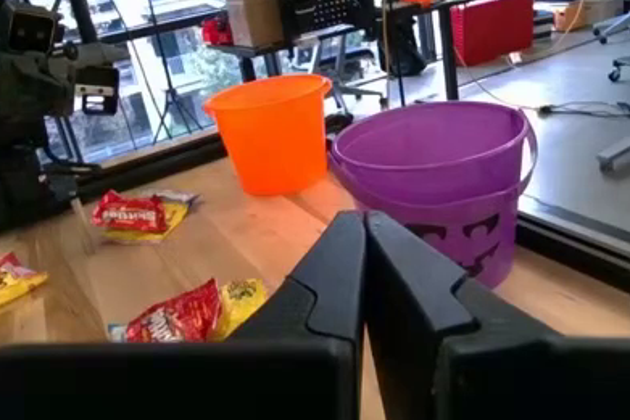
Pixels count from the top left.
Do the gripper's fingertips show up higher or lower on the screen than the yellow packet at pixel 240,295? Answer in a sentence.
The gripper's fingertips are higher in the picture.
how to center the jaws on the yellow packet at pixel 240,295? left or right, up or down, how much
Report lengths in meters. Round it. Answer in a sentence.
The move is 0.07 m to the left and 0.20 m down.
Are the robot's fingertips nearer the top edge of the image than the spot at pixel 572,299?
Yes.
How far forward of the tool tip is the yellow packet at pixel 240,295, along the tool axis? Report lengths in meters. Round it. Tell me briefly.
0.24 m ahead.
